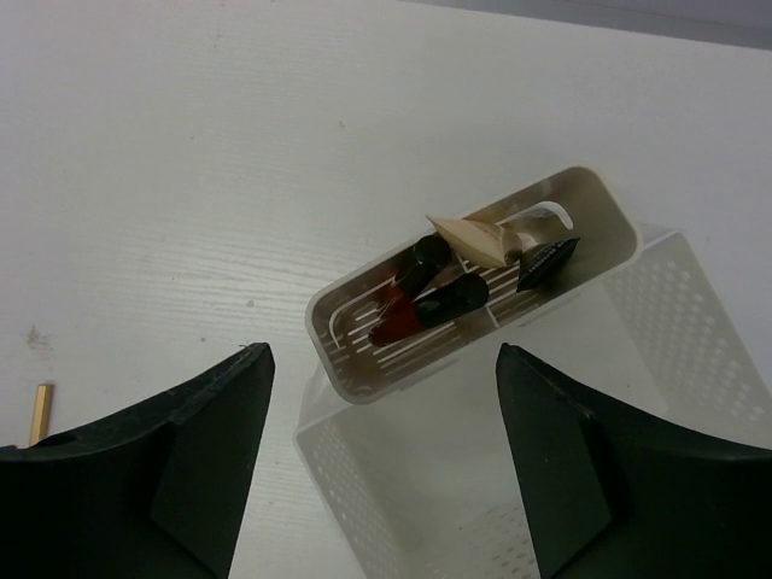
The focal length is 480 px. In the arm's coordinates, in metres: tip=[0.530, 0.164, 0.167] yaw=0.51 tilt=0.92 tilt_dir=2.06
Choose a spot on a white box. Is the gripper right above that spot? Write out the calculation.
White box: pixel (676, 350)
Going straight down, the gripper lands at: (381, 348)
Gap right in the image ≈ 0.164 m
Gap up in the image ≈ -0.007 m
Image right, in the arm's axes = (cos(yaw), sin(yaw)) = (cos(0.51), sin(0.51)) = (0.873, 0.488)
Image up, in the arm's axes = (-sin(yaw), cos(yaw)) = (-0.488, 0.873)
Move = gap right · image right + gap up · image up = 0.164 · (0.873, 0.488) + (-0.007) · (-0.488, 0.873) = (0.147, 0.074) m
Target = tip + move = (0.530, 0.164) + (0.147, 0.074) = (0.677, 0.238) m
Length of the move = √(0.147² + 0.074²) = 0.165 m
Lined up (within 0.02 m)? 0.165 ≥ 0.02, so no
